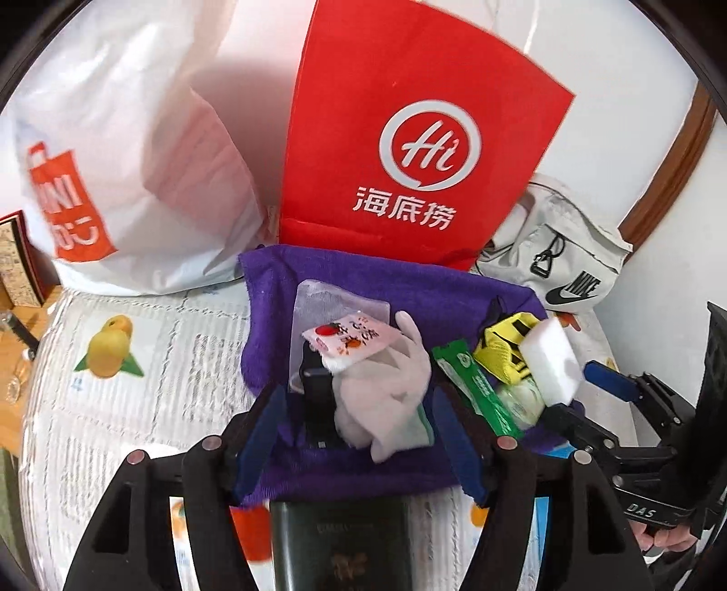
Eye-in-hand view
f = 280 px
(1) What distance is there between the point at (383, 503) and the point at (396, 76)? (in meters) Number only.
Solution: 0.273
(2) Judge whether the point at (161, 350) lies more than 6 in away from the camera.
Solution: yep
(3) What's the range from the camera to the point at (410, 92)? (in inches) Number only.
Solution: 6.0
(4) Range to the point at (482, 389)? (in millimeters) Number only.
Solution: 250
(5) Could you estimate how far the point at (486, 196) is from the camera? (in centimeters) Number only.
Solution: 22.9
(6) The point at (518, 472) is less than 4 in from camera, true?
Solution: yep
